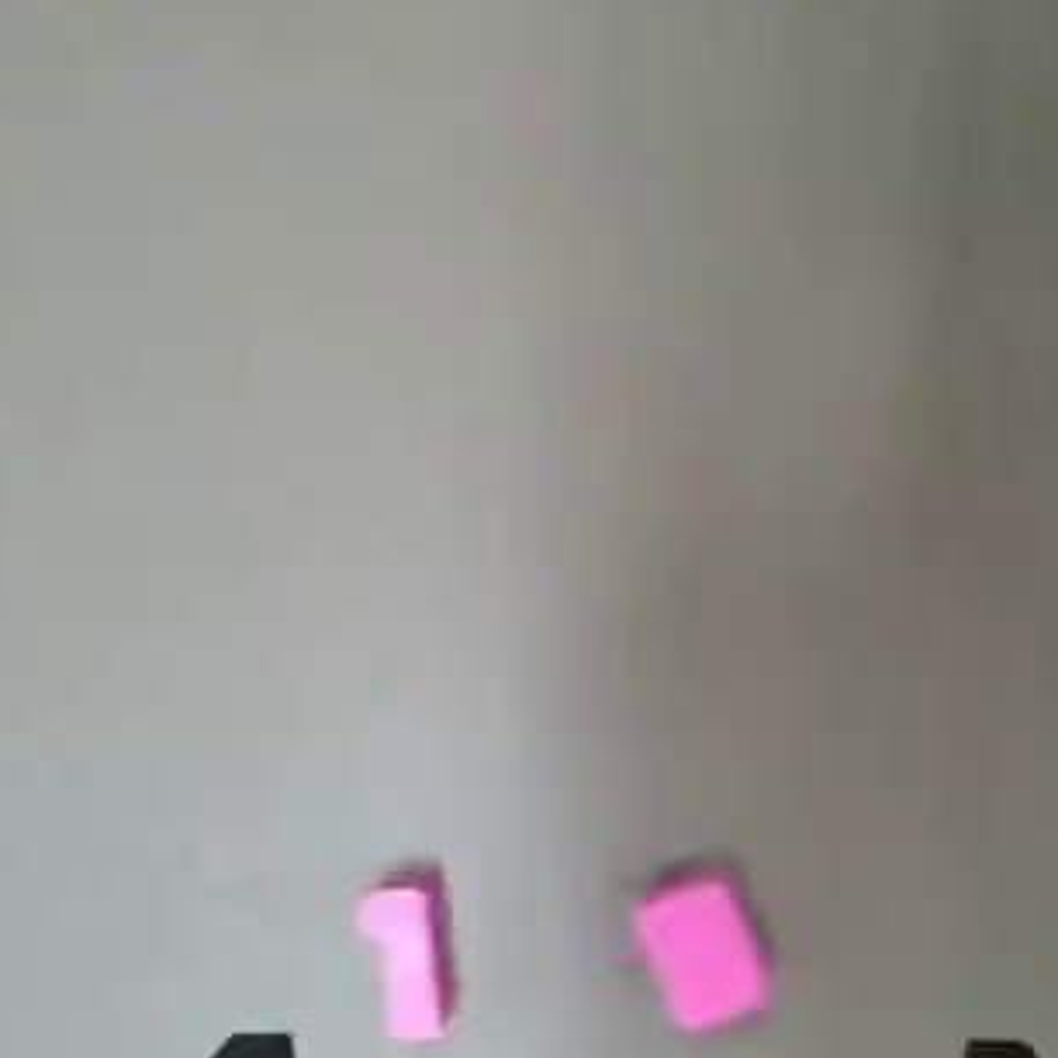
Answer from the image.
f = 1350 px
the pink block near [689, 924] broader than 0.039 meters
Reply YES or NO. NO
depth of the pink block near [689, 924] 0.317 meters
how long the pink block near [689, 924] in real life 0.036 meters
